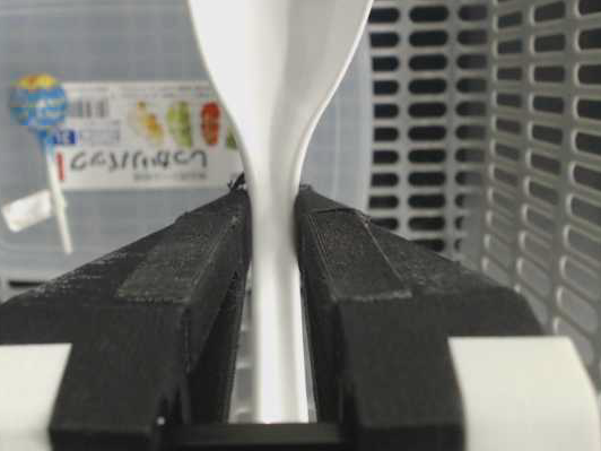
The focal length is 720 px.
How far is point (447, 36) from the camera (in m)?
0.442
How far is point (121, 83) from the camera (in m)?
0.358
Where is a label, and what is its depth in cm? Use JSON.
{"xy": [130, 135], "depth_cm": 36.3}
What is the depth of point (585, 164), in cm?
33.9
